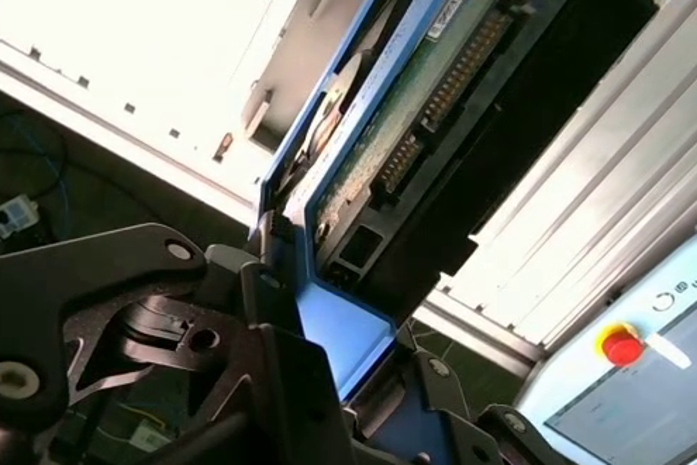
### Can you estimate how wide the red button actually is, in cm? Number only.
3.1

